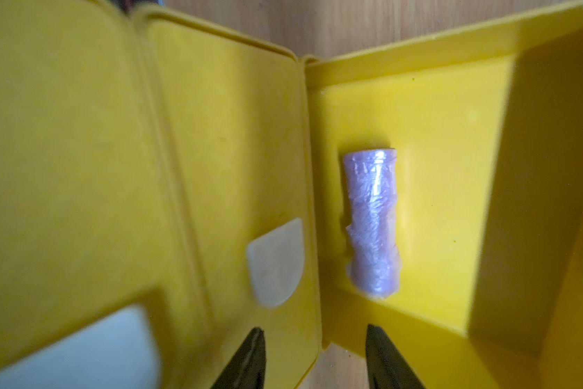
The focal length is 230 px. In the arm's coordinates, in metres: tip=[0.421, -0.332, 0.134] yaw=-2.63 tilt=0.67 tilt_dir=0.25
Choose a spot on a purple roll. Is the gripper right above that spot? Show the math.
Purple roll: pixel (374, 269)
Spot straight below the gripper: (389, 250)
Error right in the picture ≈ -0.008 m
Error up in the picture ≈ -0.014 m
Picture right, in the arm's axes = (cos(yaw), sin(yaw)) = (cos(-2.63), sin(-2.63)) = (-0.872, -0.490)
Picture up, in the arm's axes = (-sin(yaw), cos(yaw)) = (0.490, -0.872)
Move = error right · picture right + error up · picture up = -0.008 · (-0.872, -0.490) + (-0.014) · (0.490, -0.872) = (0.000, 0.016) m
Goal = tip + move = (0.421, -0.332) + (0.000, 0.016) = (0.421, -0.316) m
Distance to move = √(0.000² + 0.016²) = 0.016 m
Lined up (within 0.02 m)? 0.016 < 0.02, so yes
